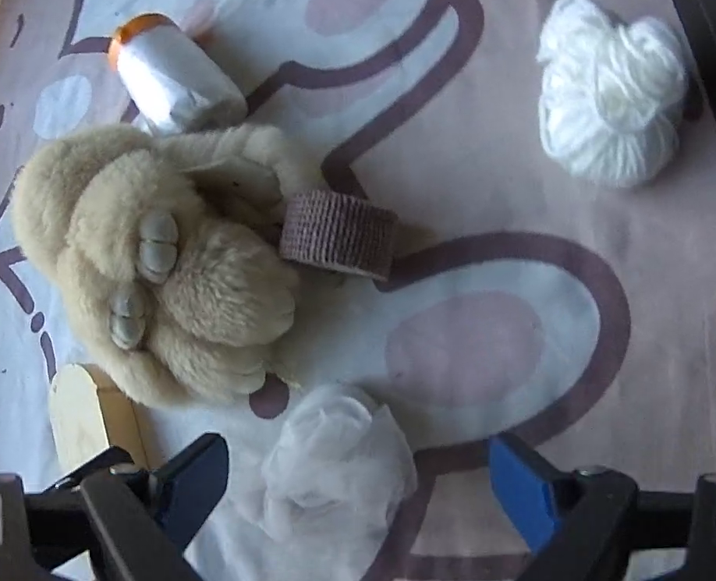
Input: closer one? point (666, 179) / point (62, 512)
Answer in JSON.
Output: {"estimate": "point (62, 512)"}
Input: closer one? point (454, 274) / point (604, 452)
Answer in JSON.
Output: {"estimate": "point (604, 452)"}
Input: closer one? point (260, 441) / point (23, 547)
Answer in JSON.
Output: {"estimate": "point (23, 547)"}
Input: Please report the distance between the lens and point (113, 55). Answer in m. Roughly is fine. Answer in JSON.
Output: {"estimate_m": 0.27}
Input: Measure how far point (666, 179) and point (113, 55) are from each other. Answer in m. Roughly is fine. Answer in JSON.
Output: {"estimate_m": 0.27}
